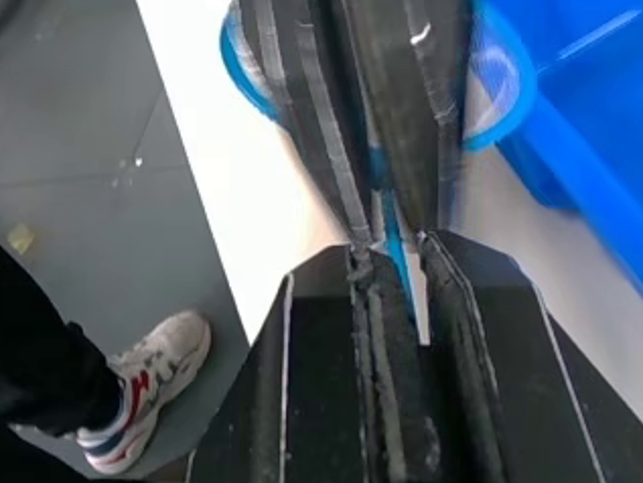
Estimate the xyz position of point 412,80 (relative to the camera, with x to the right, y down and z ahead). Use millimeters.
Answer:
(13, -24, 115)

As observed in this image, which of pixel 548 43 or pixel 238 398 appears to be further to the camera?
pixel 548 43

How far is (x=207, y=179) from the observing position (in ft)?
1.249

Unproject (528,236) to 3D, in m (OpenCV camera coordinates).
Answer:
(0.069, -0.002, 0.264)

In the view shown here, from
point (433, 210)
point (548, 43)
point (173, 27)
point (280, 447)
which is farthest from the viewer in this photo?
point (173, 27)

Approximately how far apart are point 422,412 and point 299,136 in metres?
0.062

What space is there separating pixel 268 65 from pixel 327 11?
0.015 metres

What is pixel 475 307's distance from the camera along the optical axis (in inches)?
2.85

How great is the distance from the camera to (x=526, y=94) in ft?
0.431

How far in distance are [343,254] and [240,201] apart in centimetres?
28.0

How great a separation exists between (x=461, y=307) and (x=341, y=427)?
18mm

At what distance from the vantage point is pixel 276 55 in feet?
0.398

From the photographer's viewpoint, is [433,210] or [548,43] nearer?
[433,210]

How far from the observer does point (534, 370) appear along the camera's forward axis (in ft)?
0.218

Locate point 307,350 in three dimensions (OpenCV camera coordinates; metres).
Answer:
(-0.001, 0.009, 0.068)

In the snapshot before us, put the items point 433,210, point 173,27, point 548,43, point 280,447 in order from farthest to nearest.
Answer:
1. point 173,27
2. point 548,43
3. point 433,210
4. point 280,447

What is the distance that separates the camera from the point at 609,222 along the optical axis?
196 millimetres

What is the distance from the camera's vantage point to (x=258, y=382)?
6.7 cm

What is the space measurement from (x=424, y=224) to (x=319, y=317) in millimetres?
43

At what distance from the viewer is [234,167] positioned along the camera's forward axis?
373mm

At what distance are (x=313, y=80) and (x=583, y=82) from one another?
19.1 centimetres

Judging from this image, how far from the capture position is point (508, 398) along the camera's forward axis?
64 mm

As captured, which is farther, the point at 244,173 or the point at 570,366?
the point at 244,173
